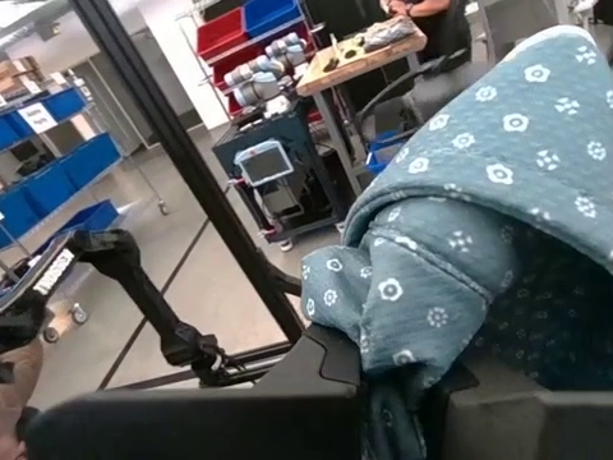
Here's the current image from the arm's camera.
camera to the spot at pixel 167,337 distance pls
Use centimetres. 86.3
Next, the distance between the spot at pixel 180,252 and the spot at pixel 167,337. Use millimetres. 2943
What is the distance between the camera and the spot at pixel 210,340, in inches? 36.5
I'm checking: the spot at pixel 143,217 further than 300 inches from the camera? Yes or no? no
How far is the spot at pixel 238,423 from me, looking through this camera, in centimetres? 3.6
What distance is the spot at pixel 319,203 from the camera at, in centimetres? 291.3
